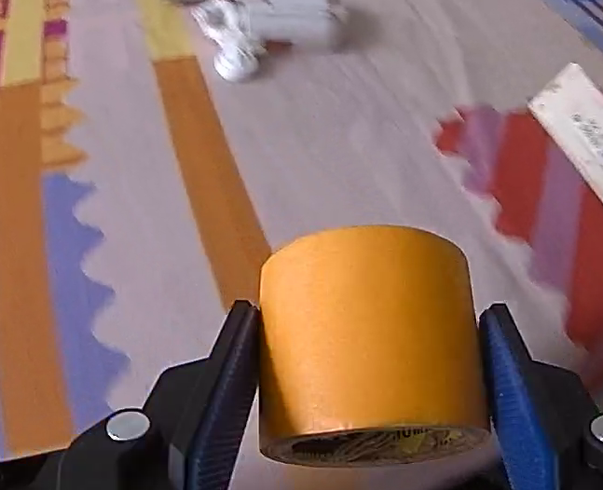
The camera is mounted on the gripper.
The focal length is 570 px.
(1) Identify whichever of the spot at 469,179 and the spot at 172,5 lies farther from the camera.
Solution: The spot at 172,5
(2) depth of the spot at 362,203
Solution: 24.7cm
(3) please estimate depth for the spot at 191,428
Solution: 8.2cm
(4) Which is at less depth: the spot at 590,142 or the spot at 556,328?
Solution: The spot at 590,142
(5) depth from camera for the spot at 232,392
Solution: 9.6cm
